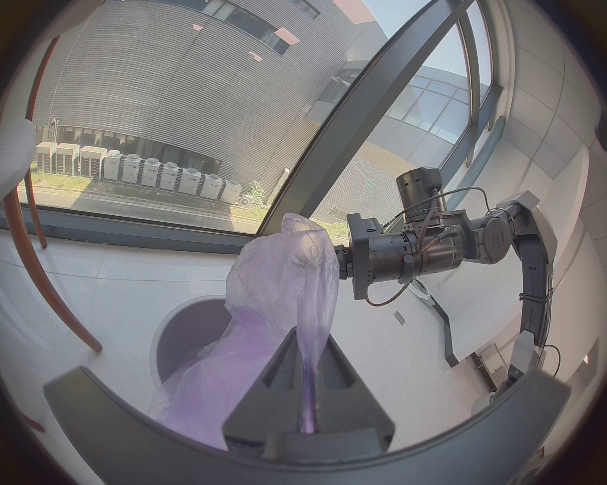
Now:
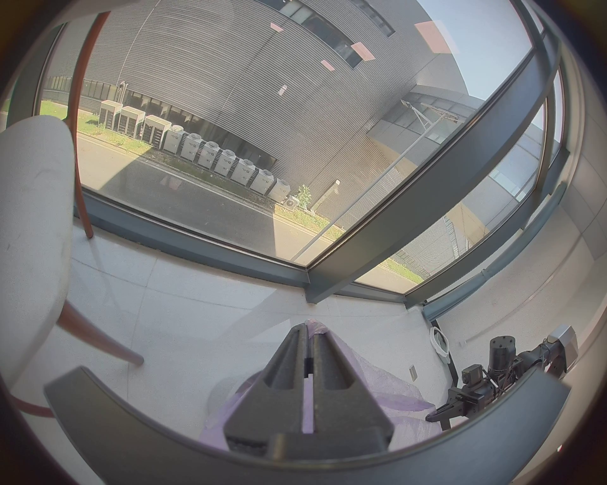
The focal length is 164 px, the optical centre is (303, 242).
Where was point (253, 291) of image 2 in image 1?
[204, 265]
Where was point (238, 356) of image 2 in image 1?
hidden
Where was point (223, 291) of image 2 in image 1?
[172, 269]
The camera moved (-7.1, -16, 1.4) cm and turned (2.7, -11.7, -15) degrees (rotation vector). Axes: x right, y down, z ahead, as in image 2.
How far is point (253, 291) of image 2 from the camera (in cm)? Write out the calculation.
Same point in image 1: (204, 265)
Lens distortion: too large to triangulate
Estimated depth: about 60.0 cm
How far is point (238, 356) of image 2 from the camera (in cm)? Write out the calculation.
Same point in image 1: hidden, so can't triangulate
Estimated depth: about 41.5 cm
